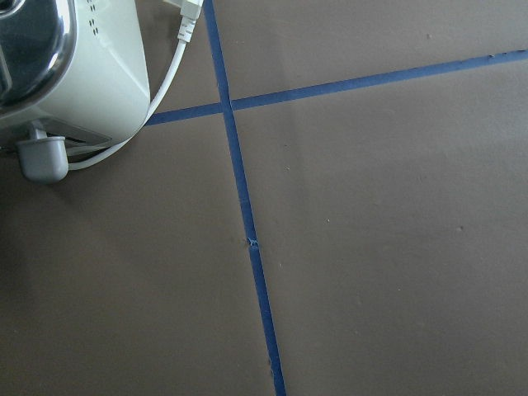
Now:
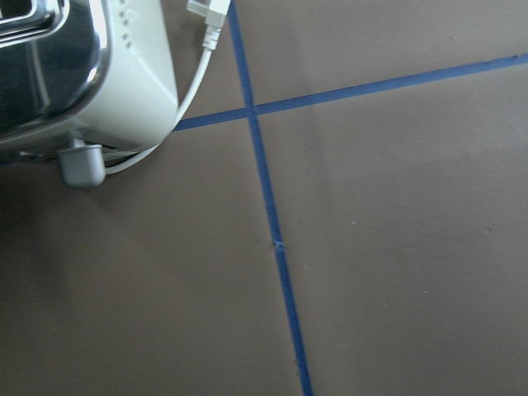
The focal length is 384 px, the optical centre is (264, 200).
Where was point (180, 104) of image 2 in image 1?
[153, 97]
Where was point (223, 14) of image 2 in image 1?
[199, 5]
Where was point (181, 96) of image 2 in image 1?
[154, 89]
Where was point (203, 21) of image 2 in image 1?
[178, 12]
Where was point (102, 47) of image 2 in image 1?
moved
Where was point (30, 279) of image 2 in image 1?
out of view
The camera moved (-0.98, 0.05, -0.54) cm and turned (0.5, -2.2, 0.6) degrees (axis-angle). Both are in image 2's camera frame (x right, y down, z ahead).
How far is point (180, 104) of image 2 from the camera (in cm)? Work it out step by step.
Same point in image 1: (153, 97)
Lens distortion: small
Corrected for the turn = (153, 97) rotated by (-0.5, 2.2, -0.6) degrees = (168, 103)
Parallax in x = 168 - 180 = -12 px
Pixels from centre = 168 - 264 = -96 px
Depth = (focal length * move right - pixels from centre * move ahead) / parallax = (384 * (-0.98) - (-96) * (-0.54)) / (-12) = (-376.32 - 51.84) / (-12) = -428.16 / (-12) = 35.7 cm
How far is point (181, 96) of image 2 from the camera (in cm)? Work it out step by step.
Same point in image 1: (154, 89)
Lens distortion: small
Corrected for the turn = (154, 89) rotated by (-0.5, 2.2, -0.6) degrees = (169, 95)
Parallax in x = 169 - 181 = -12 px
Pixels from centre = 169 - 264 = -95 px
Depth = (focal length * move right - pixels from centre * move ahead) / parallax = (384 * (-0.98) - (-95) * (-0.54)) / (-12) = (-376.32 - 51.3) / (-12) = -427.62 / (-12) = 35.6 cm
